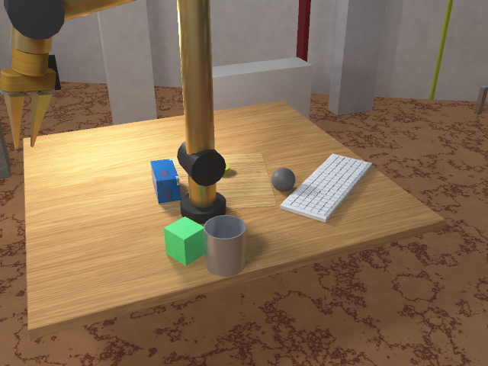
What's the distance between the mug @ [225, 251] and the ball @ [283, 179]?

Roughly 0.37 meters.

Could you estimate how far the mug @ [225, 251] is from the camera?

Roughly 1.02 meters.

What is the depth separation between the spot at [37, 40] and the box @ [165, 181], the farther of the two?

Roughly 0.43 meters.

